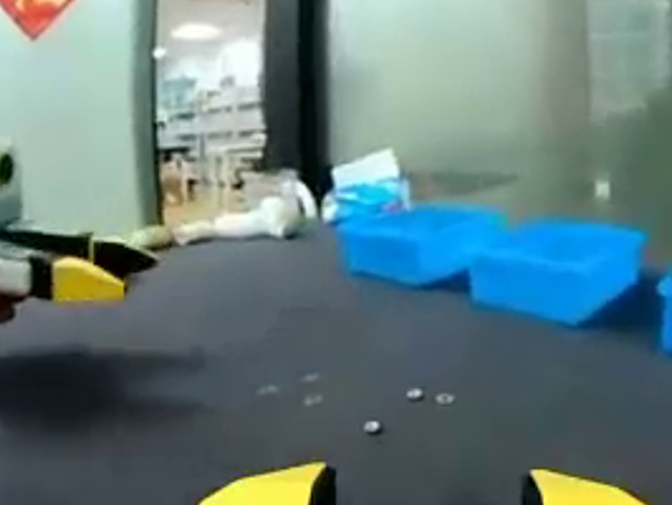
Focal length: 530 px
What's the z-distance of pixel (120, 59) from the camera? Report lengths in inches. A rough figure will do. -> 66 in.
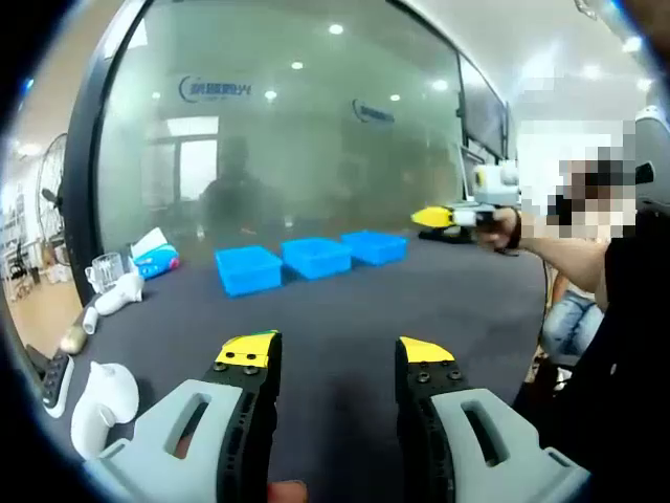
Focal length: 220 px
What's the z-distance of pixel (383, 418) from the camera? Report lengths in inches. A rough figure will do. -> 6 in.
